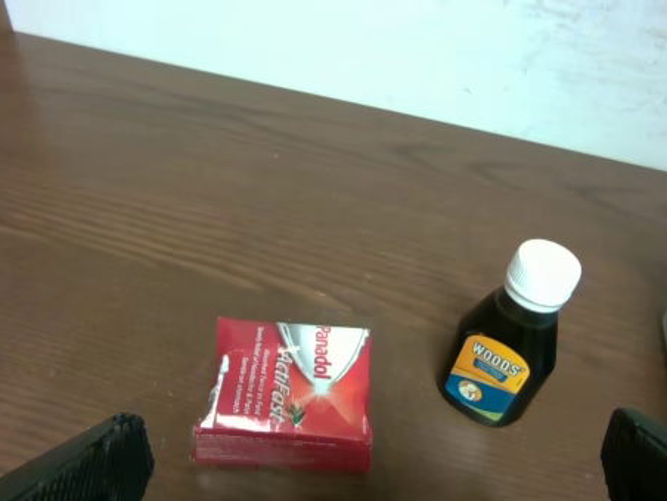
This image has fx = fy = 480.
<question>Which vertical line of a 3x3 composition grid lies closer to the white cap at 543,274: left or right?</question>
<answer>right</answer>
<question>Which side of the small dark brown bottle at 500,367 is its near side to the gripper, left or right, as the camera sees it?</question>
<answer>left</answer>
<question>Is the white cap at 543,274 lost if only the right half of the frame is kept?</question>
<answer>no</answer>
